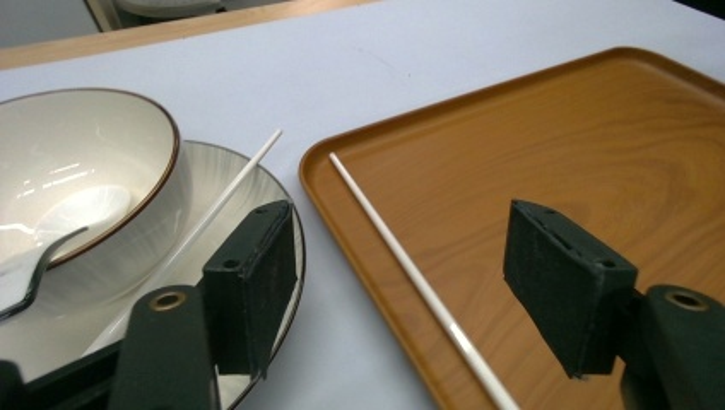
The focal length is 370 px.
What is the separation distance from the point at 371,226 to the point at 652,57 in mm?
349

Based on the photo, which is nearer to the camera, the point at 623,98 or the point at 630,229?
the point at 630,229

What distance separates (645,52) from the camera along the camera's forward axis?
1.192 ft

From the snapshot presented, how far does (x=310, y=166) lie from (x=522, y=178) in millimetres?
145

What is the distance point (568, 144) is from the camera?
0.923 feet

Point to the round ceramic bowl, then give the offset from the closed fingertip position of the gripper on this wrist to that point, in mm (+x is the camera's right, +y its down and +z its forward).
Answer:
(81, 161), offset (-154, -30, 75)

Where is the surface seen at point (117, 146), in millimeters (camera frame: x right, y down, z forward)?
(-127, -31, 190)

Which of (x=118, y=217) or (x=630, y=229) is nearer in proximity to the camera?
(x=118, y=217)

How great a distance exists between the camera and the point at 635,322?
0.067m

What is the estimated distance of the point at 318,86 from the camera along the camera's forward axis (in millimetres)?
322

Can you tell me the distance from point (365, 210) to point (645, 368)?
6.88 inches

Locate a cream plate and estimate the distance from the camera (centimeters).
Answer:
[257,183], 21.5 centimeters

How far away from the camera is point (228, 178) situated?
0.224 meters

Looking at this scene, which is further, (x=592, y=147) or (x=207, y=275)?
(x=592, y=147)

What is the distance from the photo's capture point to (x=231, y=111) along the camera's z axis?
0.965ft

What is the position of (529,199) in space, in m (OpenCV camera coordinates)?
(0.109, -0.004, 0.242)

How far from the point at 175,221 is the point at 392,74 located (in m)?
0.244

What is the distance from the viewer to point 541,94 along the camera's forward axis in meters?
0.325

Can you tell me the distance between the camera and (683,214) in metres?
0.238
